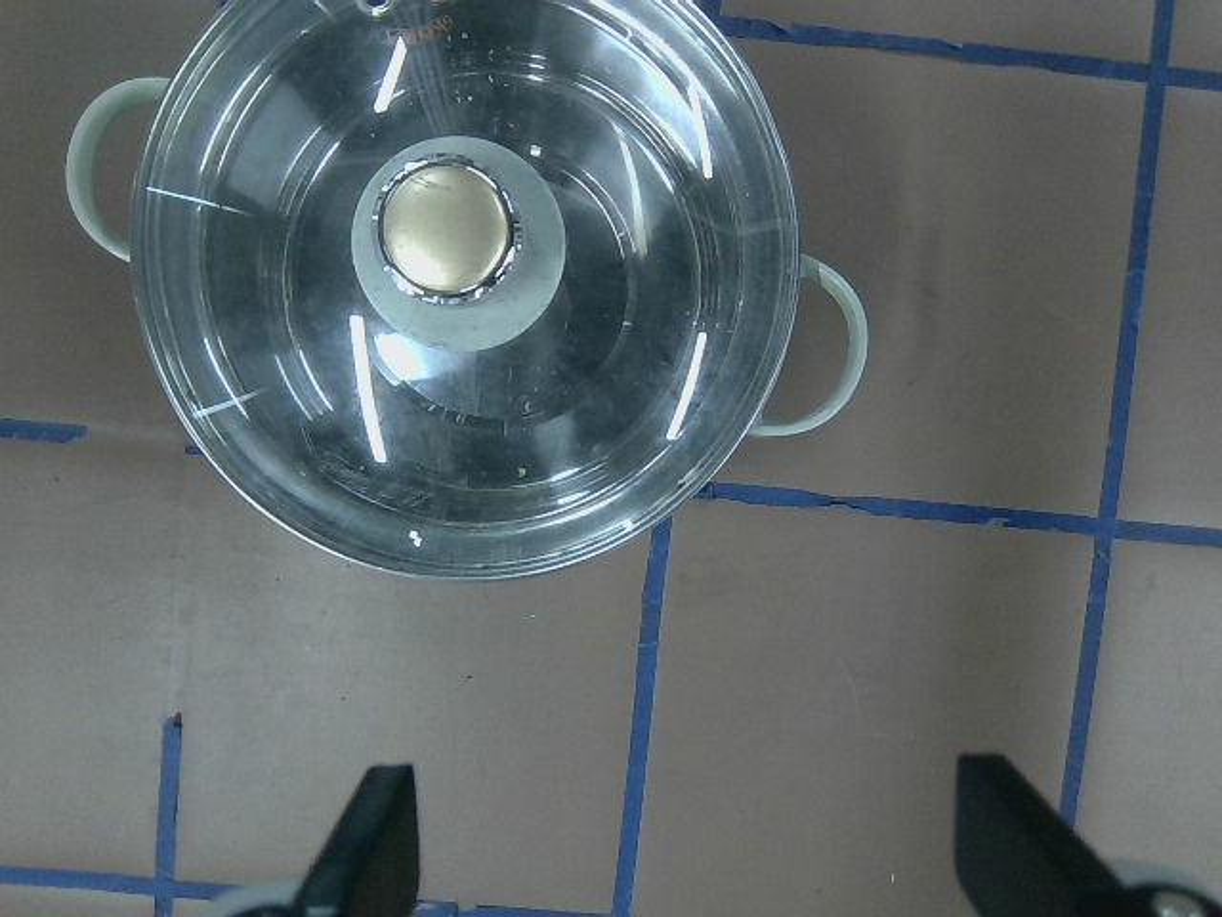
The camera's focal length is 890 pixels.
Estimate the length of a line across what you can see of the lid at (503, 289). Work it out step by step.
Physical span ≈ 23.9 cm
Endpoints: (138, 289), (795, 289)
Span in the image = 795 - 138 = 657 px
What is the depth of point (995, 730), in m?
0.478
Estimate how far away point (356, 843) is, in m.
0.120
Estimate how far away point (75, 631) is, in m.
0.463
